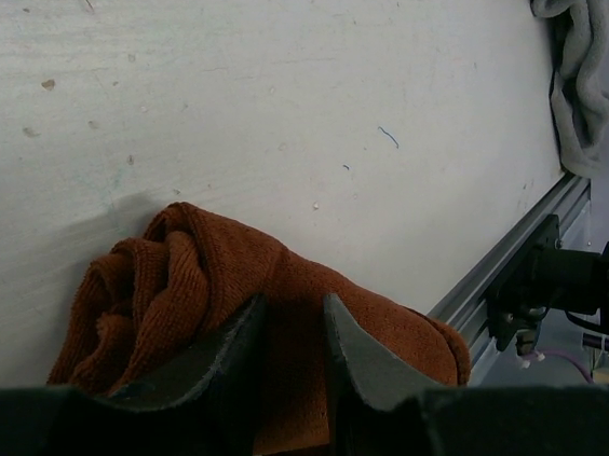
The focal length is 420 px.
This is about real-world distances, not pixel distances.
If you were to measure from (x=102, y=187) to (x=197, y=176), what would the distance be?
3.5 centimetres

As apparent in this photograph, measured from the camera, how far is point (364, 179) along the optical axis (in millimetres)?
239

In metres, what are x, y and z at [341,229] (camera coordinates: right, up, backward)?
(0.020, -0.001, -0.228)

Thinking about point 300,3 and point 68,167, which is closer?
point 68,167

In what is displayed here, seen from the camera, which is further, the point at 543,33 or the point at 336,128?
the point at 543,33

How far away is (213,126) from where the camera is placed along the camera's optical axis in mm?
167

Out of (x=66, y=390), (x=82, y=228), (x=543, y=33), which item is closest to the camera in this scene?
(x=66, y=390)

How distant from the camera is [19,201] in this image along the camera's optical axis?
0.124 metres

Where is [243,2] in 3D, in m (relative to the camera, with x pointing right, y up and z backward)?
(-0.025, 0.092, -0.172)

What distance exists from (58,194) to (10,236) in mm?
18

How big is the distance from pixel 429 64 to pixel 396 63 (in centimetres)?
3.9

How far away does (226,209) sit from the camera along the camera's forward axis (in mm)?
175

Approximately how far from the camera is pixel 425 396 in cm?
3.3

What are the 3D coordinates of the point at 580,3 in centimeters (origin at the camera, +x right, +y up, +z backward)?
(26.6, 21.7, -39.5)

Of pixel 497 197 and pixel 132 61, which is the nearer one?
pixel 132 61

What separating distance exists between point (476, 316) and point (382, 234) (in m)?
0.167

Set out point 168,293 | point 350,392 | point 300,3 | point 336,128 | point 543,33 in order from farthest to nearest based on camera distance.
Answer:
point 543,33, point 336,128, point 300,3, point 168,293, point 350,392

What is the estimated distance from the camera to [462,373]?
0.621ft

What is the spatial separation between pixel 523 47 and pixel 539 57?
0.051 metres

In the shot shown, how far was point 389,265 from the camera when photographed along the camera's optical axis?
264mm

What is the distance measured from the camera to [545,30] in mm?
441

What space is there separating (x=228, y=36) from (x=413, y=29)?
0.144 meters

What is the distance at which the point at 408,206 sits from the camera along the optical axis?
275mm
